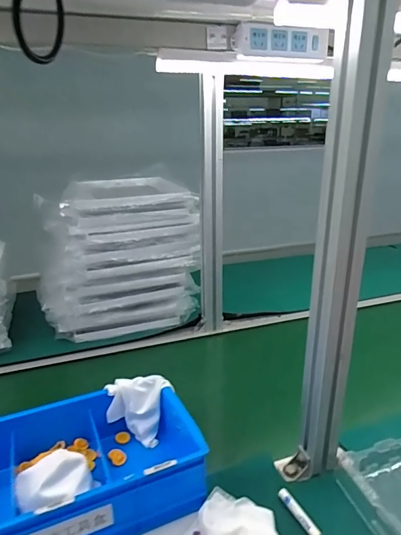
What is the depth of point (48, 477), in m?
0.487
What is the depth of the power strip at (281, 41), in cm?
73.3
